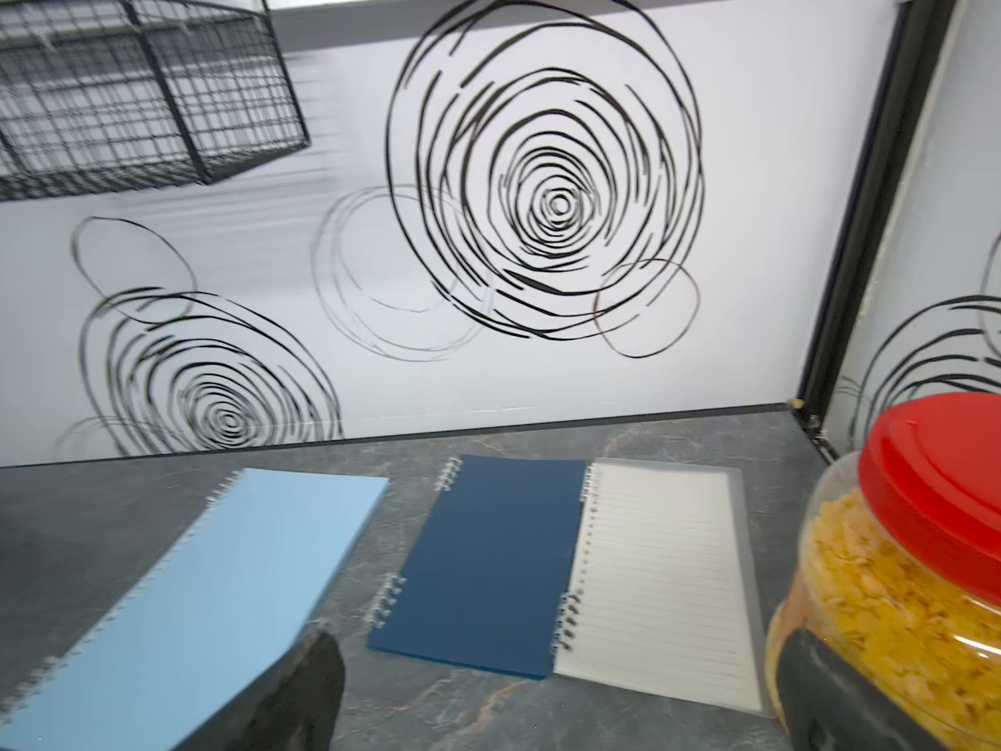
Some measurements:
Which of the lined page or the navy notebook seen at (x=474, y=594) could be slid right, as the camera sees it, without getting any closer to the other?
The lined page.
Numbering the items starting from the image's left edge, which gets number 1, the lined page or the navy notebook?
The navy notebook.
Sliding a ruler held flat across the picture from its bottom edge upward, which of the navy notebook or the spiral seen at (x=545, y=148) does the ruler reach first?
The navy notebook.
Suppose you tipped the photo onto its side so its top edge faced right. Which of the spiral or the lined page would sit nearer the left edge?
The lined page.
